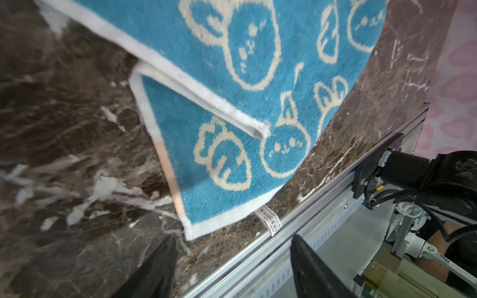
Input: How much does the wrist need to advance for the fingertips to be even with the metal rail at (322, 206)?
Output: 5.4 in
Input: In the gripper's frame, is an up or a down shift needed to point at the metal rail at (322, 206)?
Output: down
